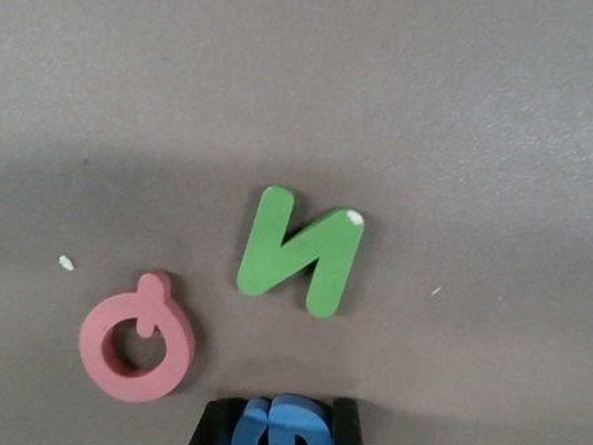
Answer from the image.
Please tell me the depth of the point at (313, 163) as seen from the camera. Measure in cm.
14.8 cm
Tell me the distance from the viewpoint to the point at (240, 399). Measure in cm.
15.6 cm
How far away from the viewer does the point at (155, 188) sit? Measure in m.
0.152 m
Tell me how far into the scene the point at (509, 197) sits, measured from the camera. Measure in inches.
5.7 in
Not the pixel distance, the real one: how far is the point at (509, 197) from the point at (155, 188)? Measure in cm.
10.2 cm
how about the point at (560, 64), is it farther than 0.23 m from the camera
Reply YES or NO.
NO
